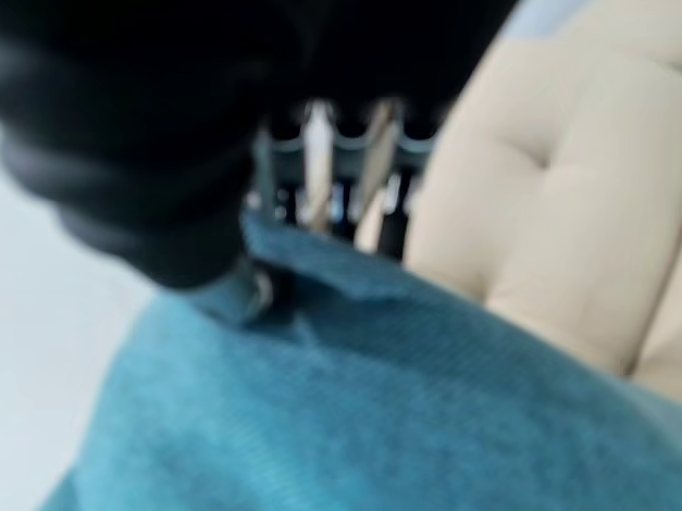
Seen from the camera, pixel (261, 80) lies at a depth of 5.4 centimeters.
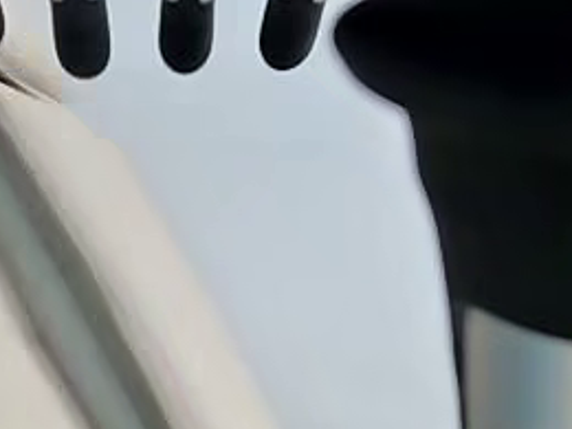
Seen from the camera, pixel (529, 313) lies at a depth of 8.9 centimeters.
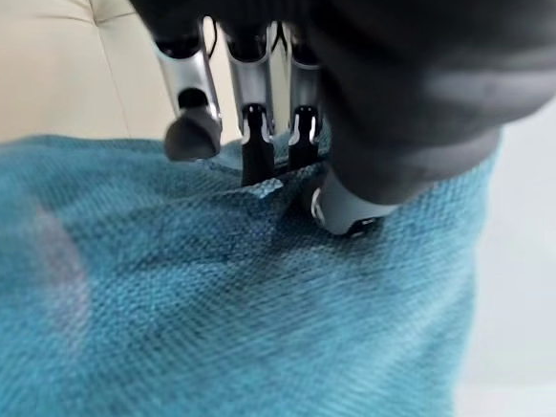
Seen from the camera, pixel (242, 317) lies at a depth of 9.0 centimeters.
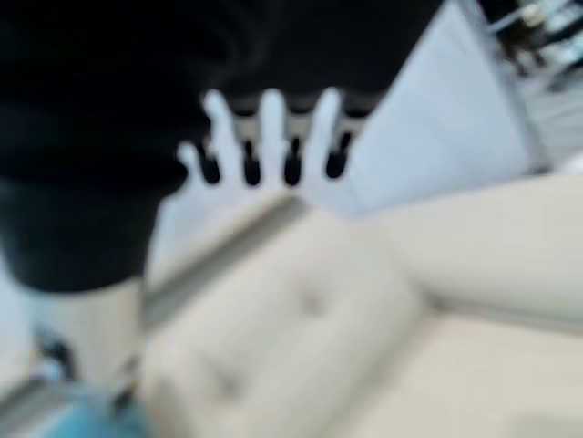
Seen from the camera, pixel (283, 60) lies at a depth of 6.4 centimeters.
